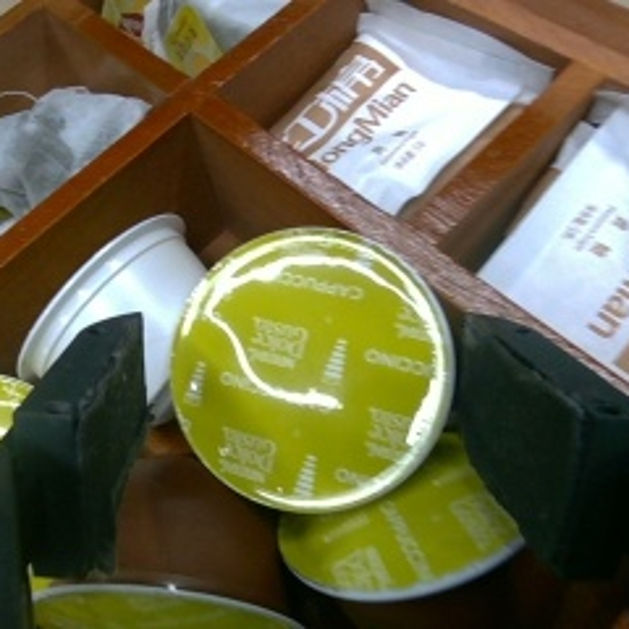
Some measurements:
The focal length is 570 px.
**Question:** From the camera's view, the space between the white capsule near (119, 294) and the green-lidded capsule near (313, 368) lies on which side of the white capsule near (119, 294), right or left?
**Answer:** right

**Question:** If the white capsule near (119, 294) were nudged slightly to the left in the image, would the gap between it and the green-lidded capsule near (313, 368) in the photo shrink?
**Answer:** no

